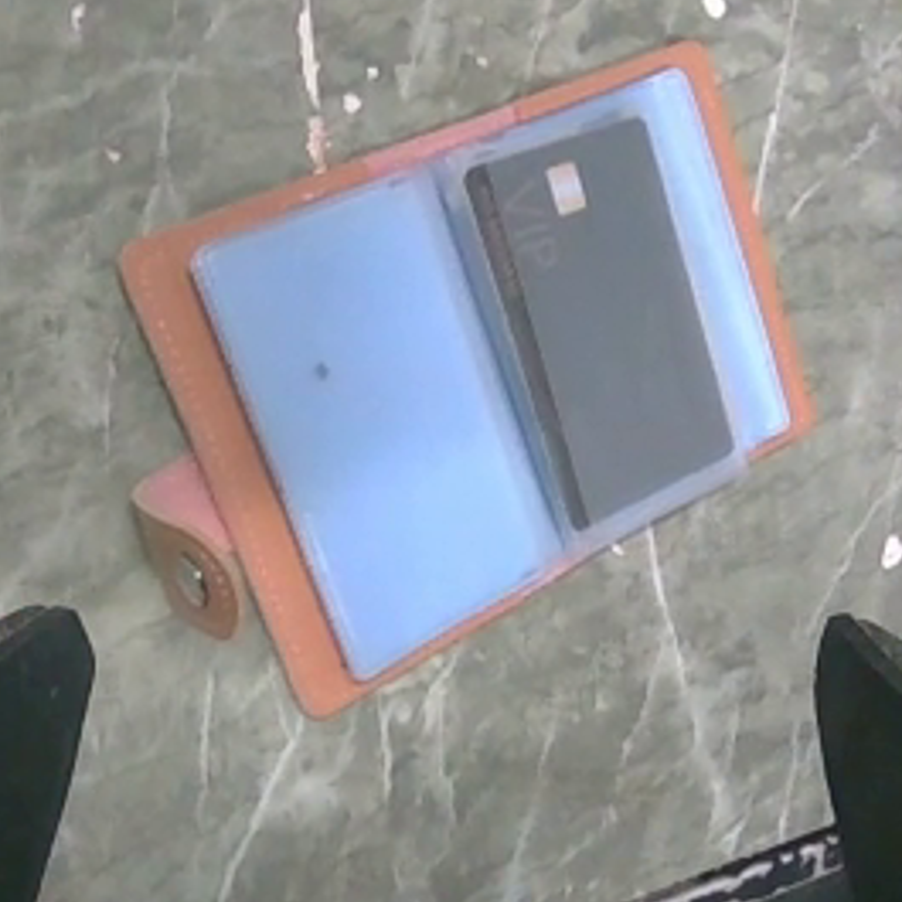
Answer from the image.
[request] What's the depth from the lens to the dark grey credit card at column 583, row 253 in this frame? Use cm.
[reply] 31 centimetres
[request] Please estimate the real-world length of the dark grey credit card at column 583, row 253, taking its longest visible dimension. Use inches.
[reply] 3 inches
